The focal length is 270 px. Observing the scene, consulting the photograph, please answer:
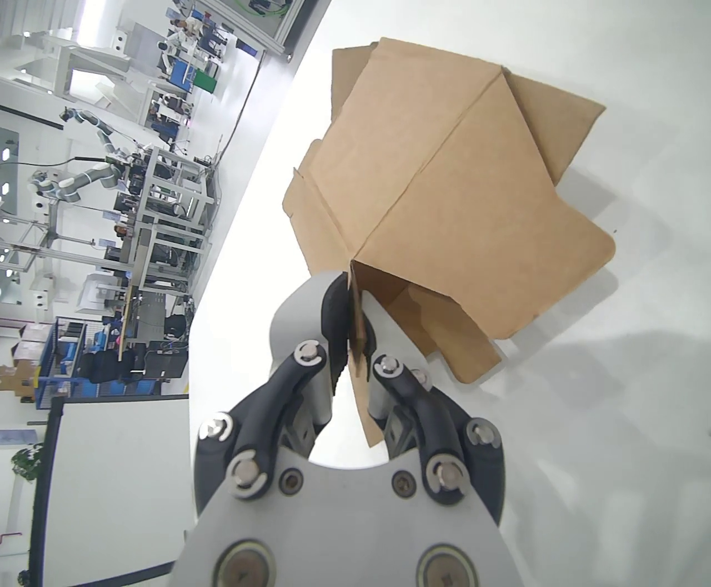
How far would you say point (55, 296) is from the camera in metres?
5.075

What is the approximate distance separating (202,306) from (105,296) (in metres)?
3.831

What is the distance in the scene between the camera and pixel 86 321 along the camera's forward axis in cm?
438.1

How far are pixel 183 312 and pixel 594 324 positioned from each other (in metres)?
5.012

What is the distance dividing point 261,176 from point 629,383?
419 millimetres

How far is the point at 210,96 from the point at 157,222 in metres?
4.288

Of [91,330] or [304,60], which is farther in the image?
[91,330]

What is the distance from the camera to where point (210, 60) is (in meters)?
5.635

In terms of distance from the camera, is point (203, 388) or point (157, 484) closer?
point (203, 388)

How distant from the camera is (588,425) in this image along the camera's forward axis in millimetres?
85

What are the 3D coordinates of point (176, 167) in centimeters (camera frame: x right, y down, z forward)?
(-261.9, -198.6, 396.7)

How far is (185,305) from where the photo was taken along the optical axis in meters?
3.980

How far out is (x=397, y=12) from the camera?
199 mm

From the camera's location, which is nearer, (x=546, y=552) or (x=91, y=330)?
(x=546, y=552)

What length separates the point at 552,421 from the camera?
0.307 feet

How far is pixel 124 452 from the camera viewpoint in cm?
53.5

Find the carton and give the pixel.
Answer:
(444, 189)

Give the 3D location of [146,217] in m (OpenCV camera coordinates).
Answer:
(-2.713, -1.077, 3.490)
